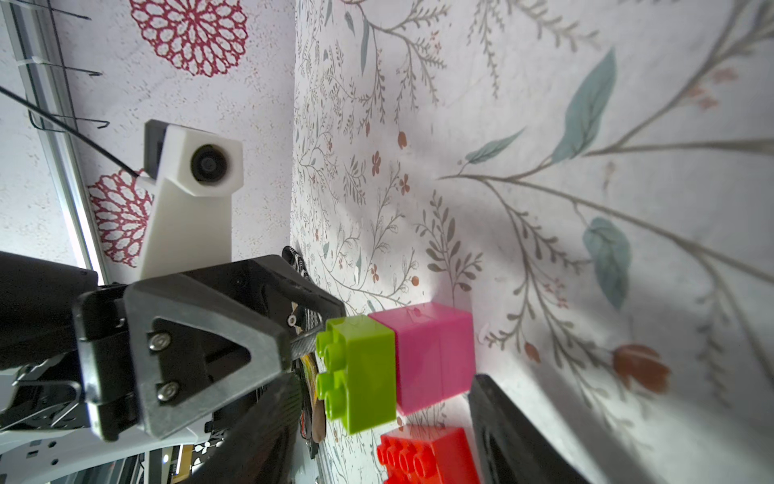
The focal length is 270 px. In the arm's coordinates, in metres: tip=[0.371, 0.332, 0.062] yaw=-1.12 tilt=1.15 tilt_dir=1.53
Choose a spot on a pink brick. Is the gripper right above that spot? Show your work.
Pink brick: at (433, 328)
Spot straight below the gripper: (485, 362)
Offset right in the image ≈ -0.007 m
Offset up in the image ≈ 0.015 m
Image right, in the arm's axes = (cos(yaw), sin(yaw)) = (cos(-1.12), sin(-1.12)) = (0.436, -0.900)
Image up, in the arm's axes = (-sin(yaw), cos(yaw)) = (0.900, 0.436)
Move = offset right · image right + offset up · image up = -0.007 · (0.436, -0.900) + 0.015 · (0.900, 0.436) = (0.010, 0.013) m
Target = tip + move = (0.371, 0.332) + (0.010, 0.013) = (0.381, 0.345) m
Length of the move = √(0.010² + 0.013²) = 0.016 m
Lined up (within 0.02 m)? 0.016 < 0.02, so yes
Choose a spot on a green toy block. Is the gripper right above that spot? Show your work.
Green toy block: at (356, 343)
Spot straight below the gripper: (485, 362)
Offset right in the image ≈ -0.009 m
Offset up in the image ≈ 0.014 m
Image right, in the arm's axes = (cos(yaw), sin(yaw)) = (cos(-1.12), sin(-1.12)) = (0.436, -0.900)
Image up, in the arm's axes = (-sin(yaw), cos(yaw)) = (0.900, 0.436)
Move = offset right · image right + offset up · image up = -0.009 · (0.436, -0.900) + 0.014 · (0.900, 0.436) = (0.009, 0.014) m
Target = tip + move = (0.371, 0.332) + (0.009, 0.014) = (0.380, 0.346) m
Length of the move = √(0.009² + 0.014²) = 0.017 m
Lined up (within 0.02 m)? 0.017 < 0.02, so yes
